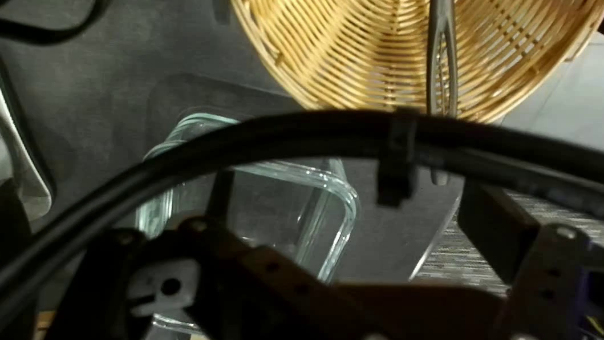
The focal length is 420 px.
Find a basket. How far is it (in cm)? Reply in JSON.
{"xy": [341, 49], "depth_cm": 21.9}
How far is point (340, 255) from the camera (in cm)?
33.4
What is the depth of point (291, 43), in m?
0.200
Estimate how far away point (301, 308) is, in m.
0.078
